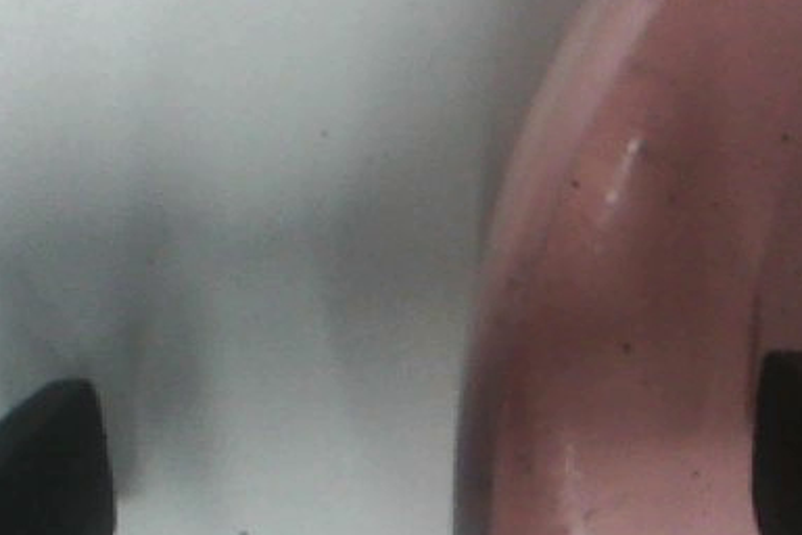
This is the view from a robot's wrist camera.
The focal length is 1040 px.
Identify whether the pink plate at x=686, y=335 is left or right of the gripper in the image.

right

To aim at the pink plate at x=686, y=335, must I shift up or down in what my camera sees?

up

